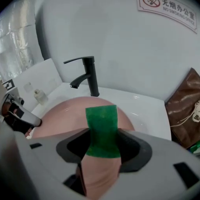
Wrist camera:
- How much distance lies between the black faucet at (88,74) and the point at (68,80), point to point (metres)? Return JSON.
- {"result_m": 0.326}
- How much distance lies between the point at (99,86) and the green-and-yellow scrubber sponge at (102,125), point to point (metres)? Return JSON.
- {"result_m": 0.292}
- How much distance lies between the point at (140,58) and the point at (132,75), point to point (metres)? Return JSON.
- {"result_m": 0.083}
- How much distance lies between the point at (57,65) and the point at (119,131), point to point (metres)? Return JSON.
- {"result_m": 0.597}
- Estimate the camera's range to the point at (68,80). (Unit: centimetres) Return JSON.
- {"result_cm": 44.3}
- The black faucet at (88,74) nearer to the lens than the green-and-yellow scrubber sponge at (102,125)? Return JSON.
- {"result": false}
